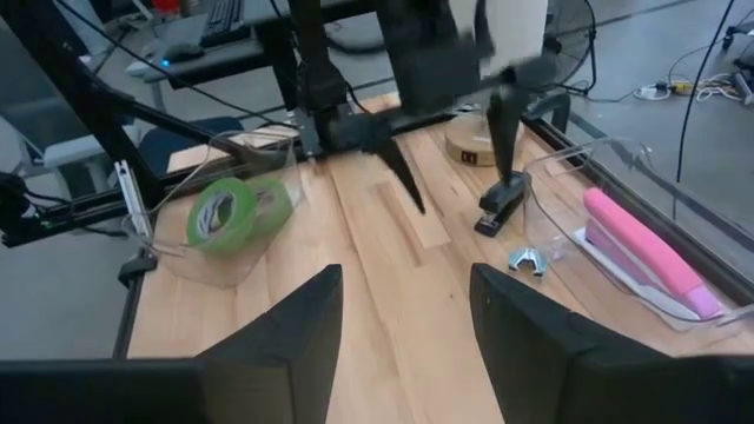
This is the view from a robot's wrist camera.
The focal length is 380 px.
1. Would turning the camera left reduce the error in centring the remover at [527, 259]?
no
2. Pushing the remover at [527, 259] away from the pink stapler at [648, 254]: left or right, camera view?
left
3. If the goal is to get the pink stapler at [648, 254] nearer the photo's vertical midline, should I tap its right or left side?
right
